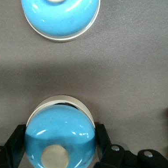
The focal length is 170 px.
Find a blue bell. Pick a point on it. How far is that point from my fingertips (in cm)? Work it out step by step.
Where the fingertips would meet: at (60, 131), depth ≈ 16.4 cm
Blue bell: at (61, 144), depth ≈ 12.0 cm
Ahead = object depth − fingertip depth = 12.0 − 16.4 = -4.4 cm
Right of the fingertips ≈ 0.3 cm
Down from the fingertips ≈ -0.7 cm
Distance = √(ahead² + right² + down²) = √((-4.4)² + 0.3² + (-0.7)²) = 4.5 cm
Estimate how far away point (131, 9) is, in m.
0.144
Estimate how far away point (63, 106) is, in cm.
13.5
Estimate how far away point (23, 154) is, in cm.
14.8
